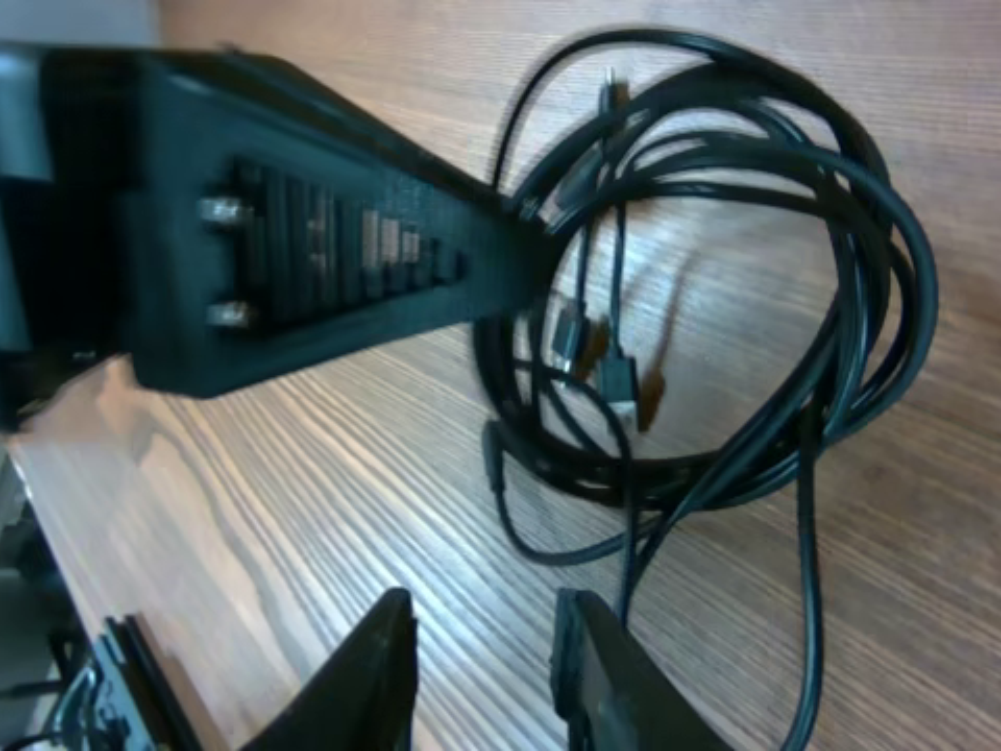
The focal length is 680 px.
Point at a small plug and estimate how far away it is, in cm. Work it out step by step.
Position in the image: (618, 378)
Edge pixels: (614, 351), (621, 420)
Apparent size = √((621 - 614)² + (420 - 351)²) = 69 px
True size ≈ 2.7 cm
Distance from the camera = focal length × true size / apparent size = 680 × 2.7 / 69 = 26.6 cm
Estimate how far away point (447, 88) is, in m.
0.353
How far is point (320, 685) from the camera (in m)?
0.065
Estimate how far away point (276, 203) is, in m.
0.128
